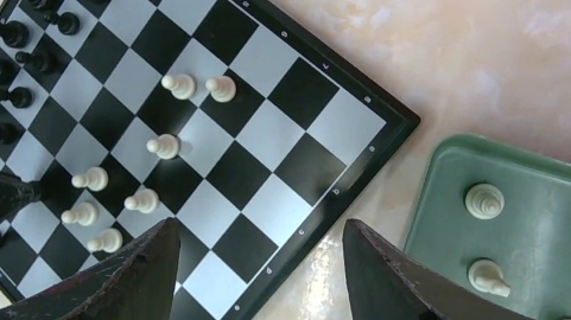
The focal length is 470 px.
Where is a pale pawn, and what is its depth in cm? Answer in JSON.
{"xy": [182, 84], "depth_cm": 28.7}
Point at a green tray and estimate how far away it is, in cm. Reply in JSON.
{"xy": [564, 209], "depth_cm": 24.7}
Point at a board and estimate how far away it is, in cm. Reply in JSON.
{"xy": [274, 161], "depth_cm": 27.8}
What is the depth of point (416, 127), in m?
0.259
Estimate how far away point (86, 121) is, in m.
0.315
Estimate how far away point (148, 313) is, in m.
0.109
